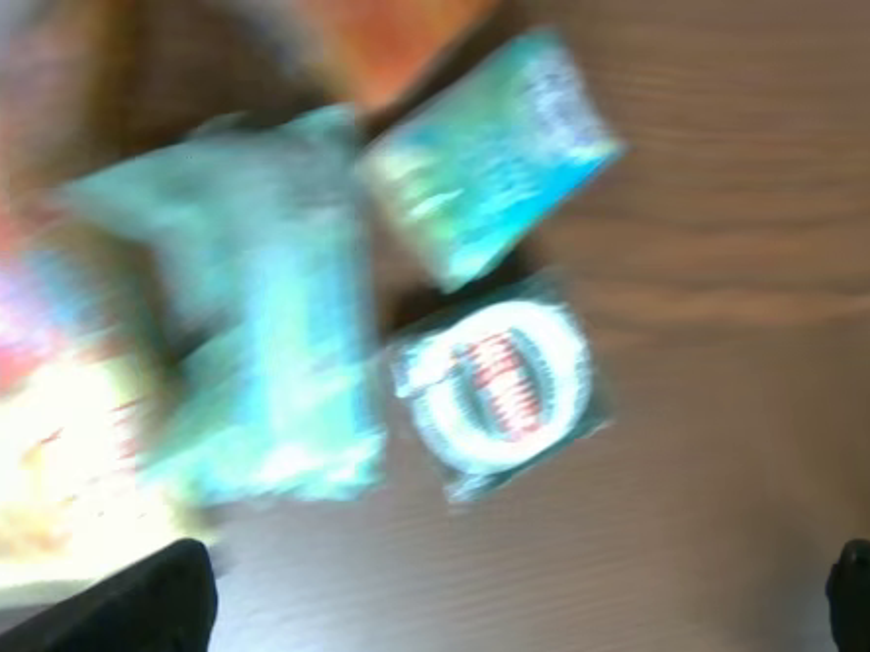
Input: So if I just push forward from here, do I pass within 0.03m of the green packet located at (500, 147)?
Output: nope
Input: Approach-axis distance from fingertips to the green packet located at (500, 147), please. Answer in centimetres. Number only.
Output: 13.9
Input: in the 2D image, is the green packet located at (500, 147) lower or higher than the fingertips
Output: higher
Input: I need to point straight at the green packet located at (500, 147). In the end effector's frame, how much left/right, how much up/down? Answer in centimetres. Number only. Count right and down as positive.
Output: (-0.4, -4.2)
